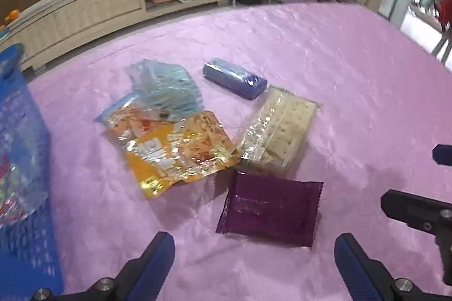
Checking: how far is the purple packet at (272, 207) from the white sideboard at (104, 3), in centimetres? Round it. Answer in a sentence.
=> The real-world distance between the purple packet at (272, 207) and the white sideboard at (104, 3) is approximately 151 cm.
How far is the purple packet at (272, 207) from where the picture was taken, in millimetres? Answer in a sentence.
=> From where the picture was taken, the purple packet at (272, 207) is about 184 mm away.
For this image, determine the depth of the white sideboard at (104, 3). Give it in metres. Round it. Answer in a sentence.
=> In this image, the depth of the white sideboard at (104, 3) is roughly 0.95 m.
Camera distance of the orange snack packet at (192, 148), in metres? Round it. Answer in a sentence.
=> In camera coordinates, the orange snack packet at (192, 148) has a depth of 0.20 m.
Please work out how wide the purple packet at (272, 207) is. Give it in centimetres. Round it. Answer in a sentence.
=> Measured across, the purple packet at (272, 207) comes to 5 cm.
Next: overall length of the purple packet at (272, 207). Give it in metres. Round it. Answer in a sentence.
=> The true length of the purple packet at (272, 207), not its pixel size, is 0.07 m.
